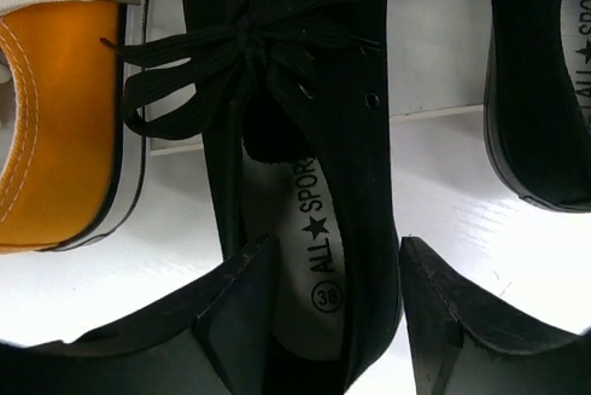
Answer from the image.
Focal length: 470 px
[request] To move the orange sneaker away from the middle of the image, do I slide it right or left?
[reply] Left
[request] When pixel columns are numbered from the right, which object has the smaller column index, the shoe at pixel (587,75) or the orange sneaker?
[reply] The shoe
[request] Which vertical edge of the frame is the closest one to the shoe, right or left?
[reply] Right
